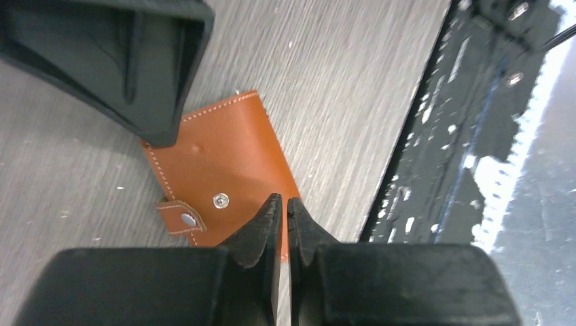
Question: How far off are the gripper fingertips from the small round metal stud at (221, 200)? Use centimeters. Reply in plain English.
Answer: The straight-line distance between the gripper tips and the small round metal stud at (221, 200) is 3.9 cm.

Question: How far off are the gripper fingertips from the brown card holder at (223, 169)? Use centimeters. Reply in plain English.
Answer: The straight-line distance between the gripper tips and the brown card holder at (223, 169) is 4.0 cm.

